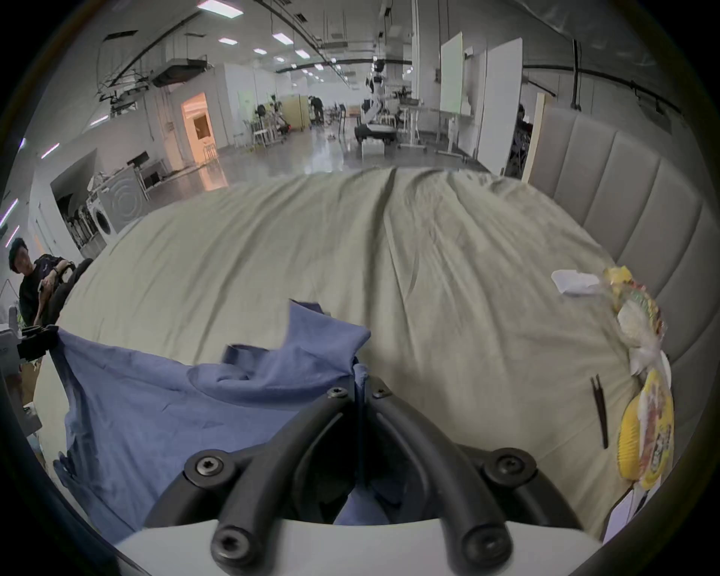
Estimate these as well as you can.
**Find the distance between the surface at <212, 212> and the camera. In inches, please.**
18.9 inches from the camera.

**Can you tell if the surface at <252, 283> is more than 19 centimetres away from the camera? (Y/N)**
Y.

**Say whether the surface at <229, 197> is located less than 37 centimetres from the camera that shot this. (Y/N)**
N.

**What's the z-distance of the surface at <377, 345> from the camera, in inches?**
8.5 inches from the camera.

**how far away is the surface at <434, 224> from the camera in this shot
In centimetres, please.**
Roughly 36.5 centimetres from the viewpoint.

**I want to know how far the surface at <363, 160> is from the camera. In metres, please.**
Depth: 2.525 metres.

